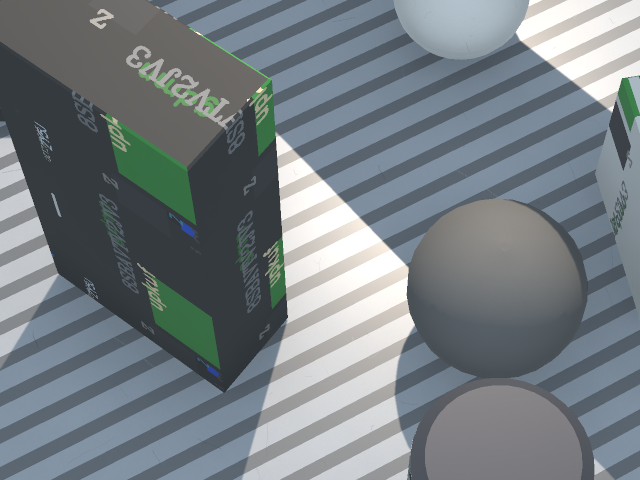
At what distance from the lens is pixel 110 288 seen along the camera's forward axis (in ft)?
1.983

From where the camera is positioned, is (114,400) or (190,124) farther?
(114,400)

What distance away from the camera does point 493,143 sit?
26.10 inches

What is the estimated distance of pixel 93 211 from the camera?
547mm

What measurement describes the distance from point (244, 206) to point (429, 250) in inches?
3.55

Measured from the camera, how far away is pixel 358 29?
69.0cm

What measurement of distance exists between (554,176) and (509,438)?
0.215 metres

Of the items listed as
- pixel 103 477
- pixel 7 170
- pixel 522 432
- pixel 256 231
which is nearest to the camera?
pixel 522 432

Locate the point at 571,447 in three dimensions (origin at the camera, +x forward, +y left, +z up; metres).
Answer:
(0.460, -0.072, -0.059)

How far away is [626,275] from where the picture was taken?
0.633m

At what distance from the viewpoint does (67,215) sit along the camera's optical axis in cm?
57.0

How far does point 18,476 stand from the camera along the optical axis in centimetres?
59.8

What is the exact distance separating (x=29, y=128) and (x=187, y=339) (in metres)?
0.108

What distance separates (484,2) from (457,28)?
0.015 m

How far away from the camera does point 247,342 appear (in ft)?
1.971

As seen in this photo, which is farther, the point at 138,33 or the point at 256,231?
the point at 256,231

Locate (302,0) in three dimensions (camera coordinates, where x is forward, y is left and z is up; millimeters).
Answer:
(698, 8, 104)
